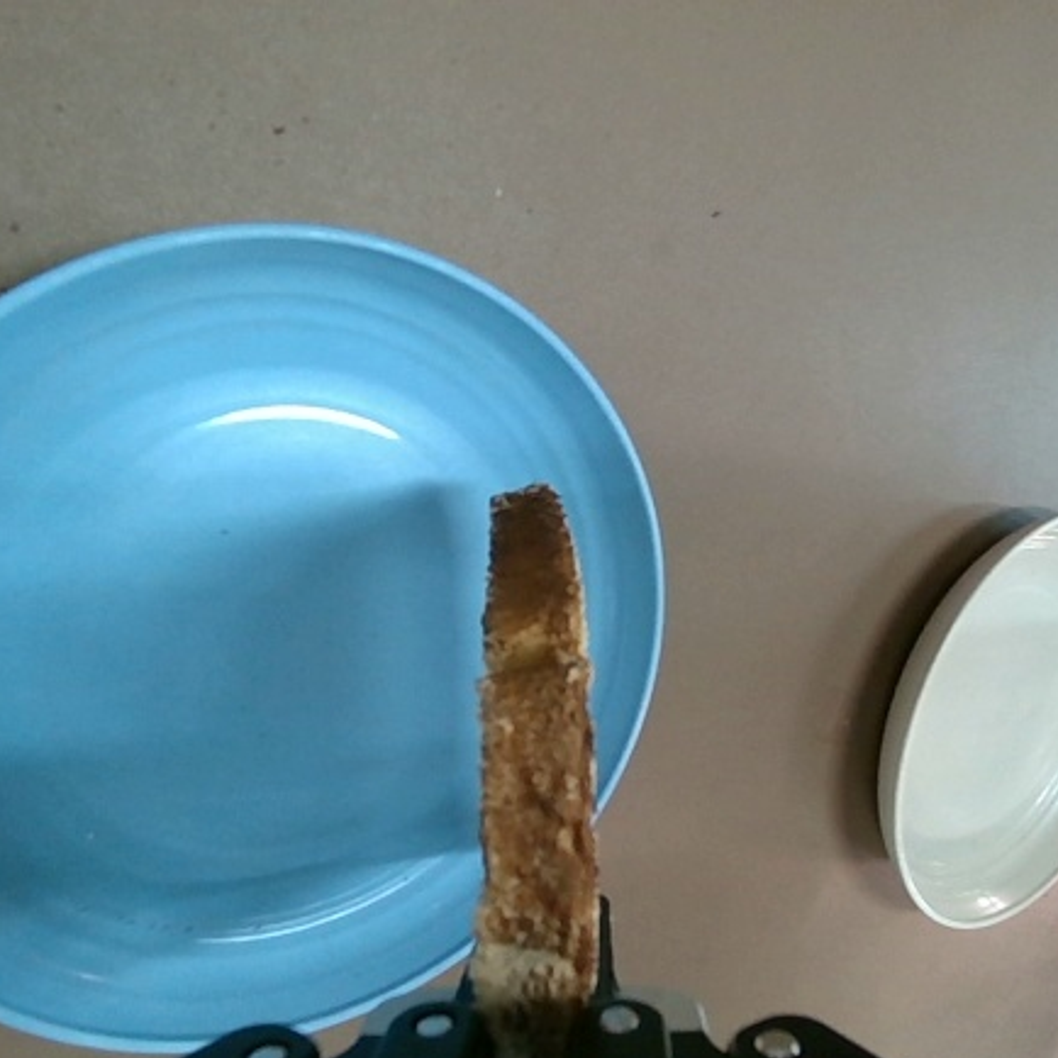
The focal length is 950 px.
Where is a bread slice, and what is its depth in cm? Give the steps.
Position in the image: (535, 961)
Opposite edges: (481, 825), (591, 829)
Size in pixels = √((591 - 481)² + (829 - 825)²) = 110 px
True size ≈ 1.4 cm
Distance = focal length · true size / size in pixels = 950 · 1.4 / 110 = 12.1 cm
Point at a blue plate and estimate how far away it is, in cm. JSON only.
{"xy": [154, 530], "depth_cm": 21.3}
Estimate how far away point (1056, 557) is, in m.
0.42
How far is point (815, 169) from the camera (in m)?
0.30
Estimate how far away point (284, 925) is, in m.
0.25
